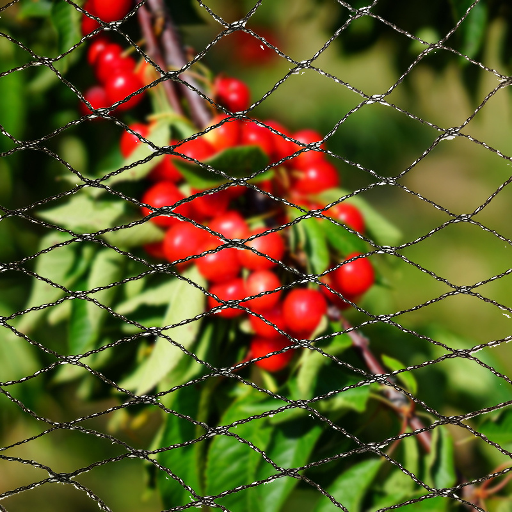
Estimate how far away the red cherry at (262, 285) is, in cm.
158.5
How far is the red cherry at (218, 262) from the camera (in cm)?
159.1
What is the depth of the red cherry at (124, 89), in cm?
162.2
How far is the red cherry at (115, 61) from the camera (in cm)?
163.3
